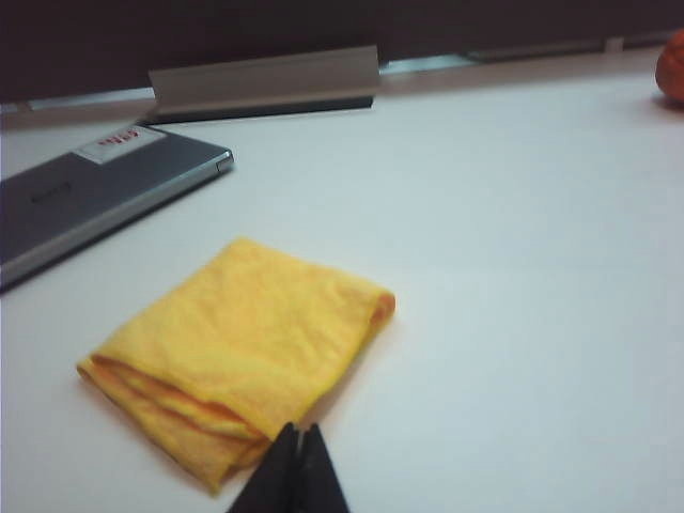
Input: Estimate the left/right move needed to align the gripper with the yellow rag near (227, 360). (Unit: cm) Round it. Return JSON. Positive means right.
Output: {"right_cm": -6}
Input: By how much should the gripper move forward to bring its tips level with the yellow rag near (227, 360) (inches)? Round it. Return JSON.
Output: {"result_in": 6}
